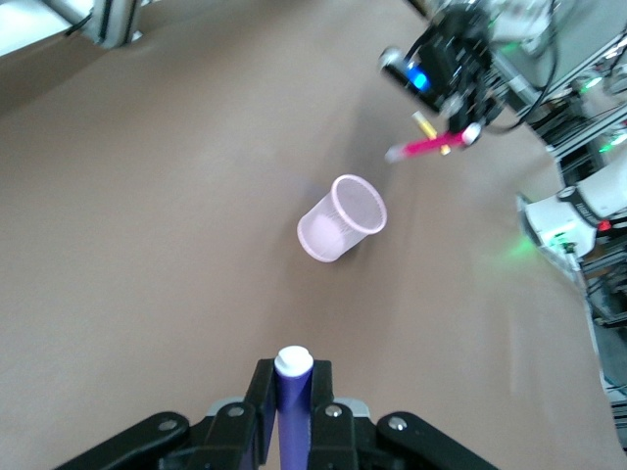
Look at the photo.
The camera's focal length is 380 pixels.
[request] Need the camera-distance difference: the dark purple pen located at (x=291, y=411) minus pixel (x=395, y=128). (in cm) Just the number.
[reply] -74
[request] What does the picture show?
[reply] A robot gripper holds a purple marker-like object above a brown surface, with a pale mesh-sided cup lying on its side and another robot arm nearby.
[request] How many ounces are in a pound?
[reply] There are 16 ounces in a pound.
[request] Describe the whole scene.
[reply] A black gripper at the bottom grips a purple object with a white end, over a plain brown surface where a pale pinkish cup lies tipped over. At the upper right, another robot gripper with a blue light is near a pink, pen-like object. White robot parts, metal framing and cables line the right side.
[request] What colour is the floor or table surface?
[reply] Brownish beige
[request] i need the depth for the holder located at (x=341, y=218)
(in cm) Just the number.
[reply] 49
